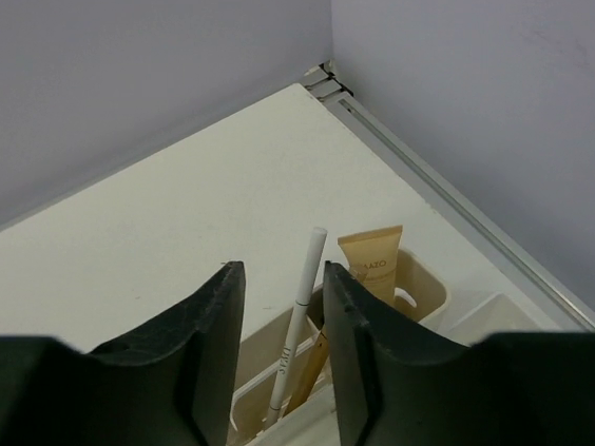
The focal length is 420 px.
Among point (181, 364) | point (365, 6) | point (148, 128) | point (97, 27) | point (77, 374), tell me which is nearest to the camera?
point (77, 374)

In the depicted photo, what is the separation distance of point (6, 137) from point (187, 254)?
0.730ft

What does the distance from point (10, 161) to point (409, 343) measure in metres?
0.482

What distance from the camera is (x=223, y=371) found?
0.106 m

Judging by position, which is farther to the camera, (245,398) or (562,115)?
(562,115)

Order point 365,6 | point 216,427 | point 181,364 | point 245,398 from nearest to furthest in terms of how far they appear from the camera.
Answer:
point 181,364 → point 216,427 → point 245,398 → point 365,6

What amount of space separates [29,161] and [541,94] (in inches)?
19.30

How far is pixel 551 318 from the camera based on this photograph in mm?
327

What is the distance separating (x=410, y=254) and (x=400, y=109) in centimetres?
30.1

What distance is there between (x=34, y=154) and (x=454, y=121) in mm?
438

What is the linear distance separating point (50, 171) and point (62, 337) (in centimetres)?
20.1

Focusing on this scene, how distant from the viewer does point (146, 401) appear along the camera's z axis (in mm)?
51

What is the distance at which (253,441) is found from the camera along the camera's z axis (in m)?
0.176

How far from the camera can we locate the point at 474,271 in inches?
13.87

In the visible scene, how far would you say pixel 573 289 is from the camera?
37.4 centimetres

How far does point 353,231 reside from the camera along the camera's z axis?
38.7 centimetres

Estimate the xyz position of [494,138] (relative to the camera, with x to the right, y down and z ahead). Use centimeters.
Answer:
(17.6, -7.6, 37.4)

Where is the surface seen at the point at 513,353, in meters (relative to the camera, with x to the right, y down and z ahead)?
(0.017, 0.010, 0.034)

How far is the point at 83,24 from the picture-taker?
370 millimetres

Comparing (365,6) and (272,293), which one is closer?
(272,293)

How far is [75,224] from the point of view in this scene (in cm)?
43.0

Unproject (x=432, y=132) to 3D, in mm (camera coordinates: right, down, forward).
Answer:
(143, -97, 445)
